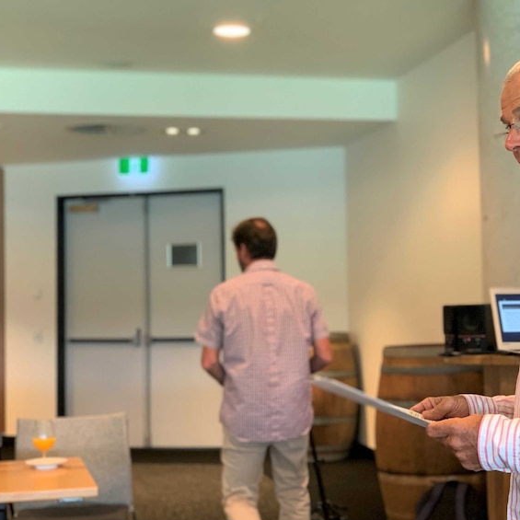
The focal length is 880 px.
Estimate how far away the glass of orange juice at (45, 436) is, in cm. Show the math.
Edge pixels: (50, 421), (41, 455)
True size ≈ 13.6 cm
Size in pixels = √((50 − 41)² + (455 − 421)²) = 35 px
Distance from the camera = focal length × true size / size in pixels = 880 × 13.6 / 35 = 341.9 cm
